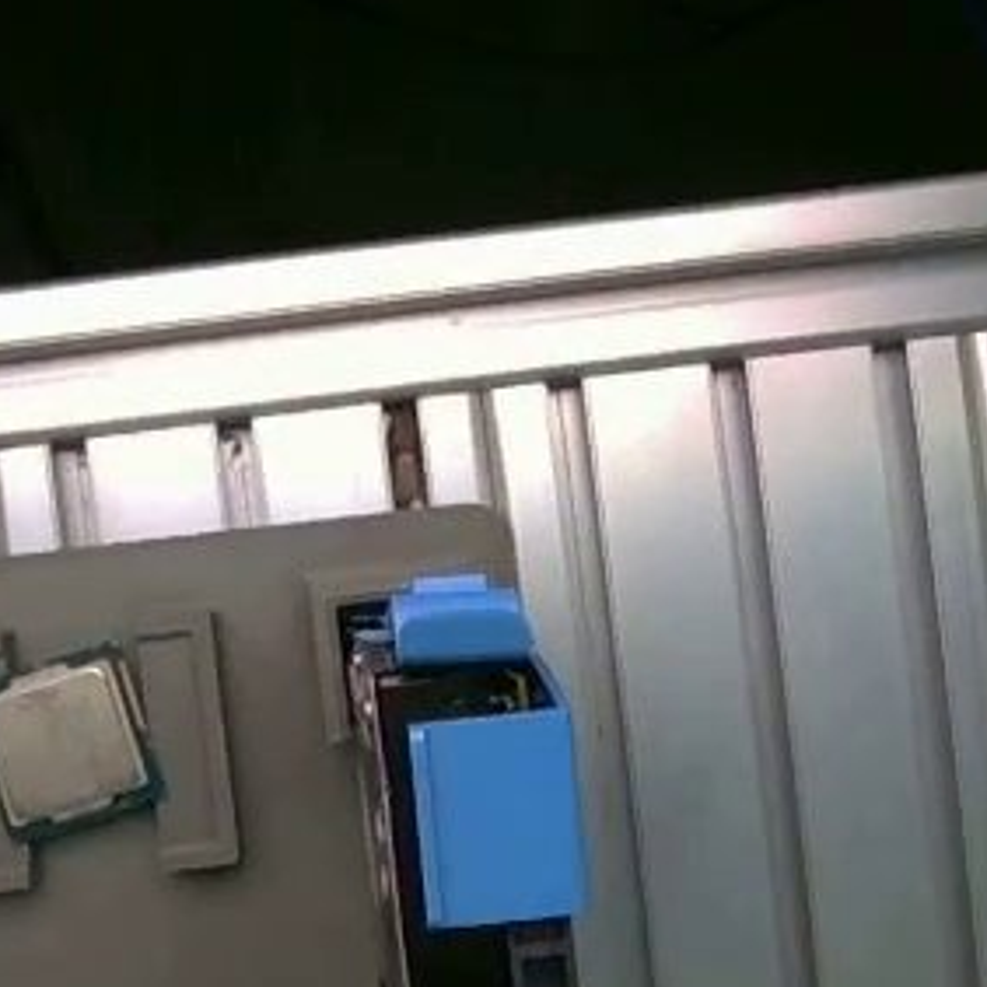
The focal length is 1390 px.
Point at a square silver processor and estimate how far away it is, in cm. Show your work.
Position in the image: (64, 750)
Edge pixels: (44, 671), (86, 812)
Size in pixels = √((86 - 44)² + (812 - 671)²) = 147 px
Physical size ≈ 3.3 cm
Depth = focal length · physical size / size in pixels = 1390 · 3.3 / 147 = 31.2 cm
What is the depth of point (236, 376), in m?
0.331
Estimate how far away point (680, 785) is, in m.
0.334
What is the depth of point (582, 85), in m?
1.120
